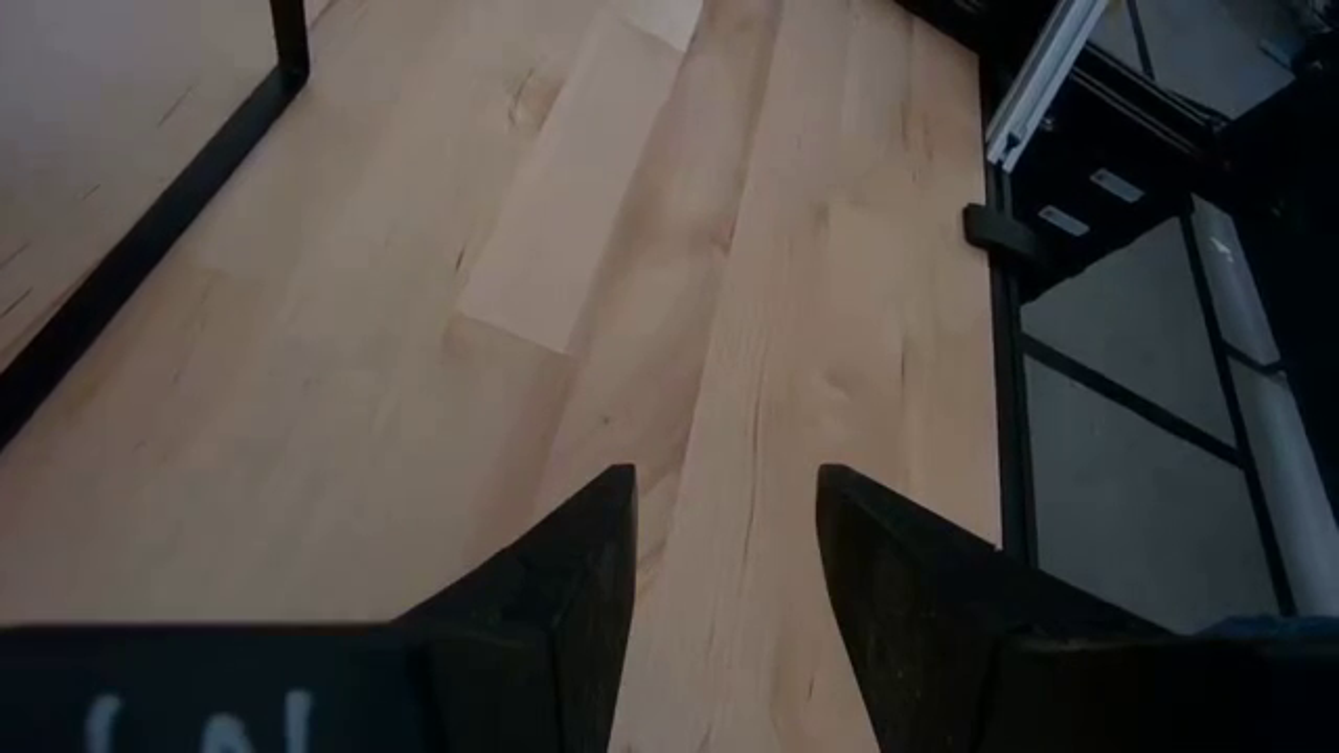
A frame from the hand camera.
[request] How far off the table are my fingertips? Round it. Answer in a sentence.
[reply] The fingertips are 12 cm off the table.
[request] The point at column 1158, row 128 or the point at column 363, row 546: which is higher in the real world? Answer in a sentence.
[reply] The one that's higher is the point at column 1158, row 128.
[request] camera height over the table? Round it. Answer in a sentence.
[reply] The camera is 21 cm above the table.
